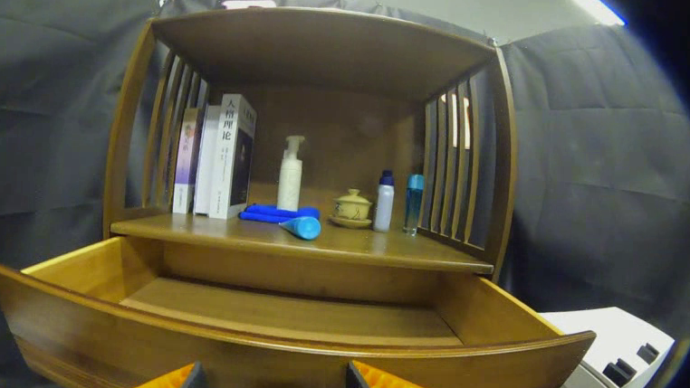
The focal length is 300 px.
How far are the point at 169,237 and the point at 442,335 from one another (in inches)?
15.65

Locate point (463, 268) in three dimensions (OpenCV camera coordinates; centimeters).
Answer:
(15.4, 9.8, 34.5)

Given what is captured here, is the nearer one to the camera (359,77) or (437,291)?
(437,291)

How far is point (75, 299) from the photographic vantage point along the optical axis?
10.9 cm

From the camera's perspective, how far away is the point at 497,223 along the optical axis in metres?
0.364

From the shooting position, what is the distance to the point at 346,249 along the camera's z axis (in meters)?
0.352

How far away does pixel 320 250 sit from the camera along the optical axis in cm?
33.3

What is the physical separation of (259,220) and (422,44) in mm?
459

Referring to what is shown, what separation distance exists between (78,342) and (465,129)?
62.9cm

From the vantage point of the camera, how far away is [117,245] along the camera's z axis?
28.5 cm

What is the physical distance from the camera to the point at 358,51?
476mm

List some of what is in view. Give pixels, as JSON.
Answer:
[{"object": "bench", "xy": [377, 246]}, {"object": "drawer", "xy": [285, 341]}]

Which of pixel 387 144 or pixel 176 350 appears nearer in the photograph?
pixel 176 350

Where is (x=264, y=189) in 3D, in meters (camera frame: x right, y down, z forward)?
(-0.183, -0.014, 0.669)

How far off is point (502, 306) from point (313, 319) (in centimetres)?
24.7

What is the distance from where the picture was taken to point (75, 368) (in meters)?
0.100

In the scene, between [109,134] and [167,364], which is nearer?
[167,364]

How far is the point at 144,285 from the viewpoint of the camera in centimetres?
35.4
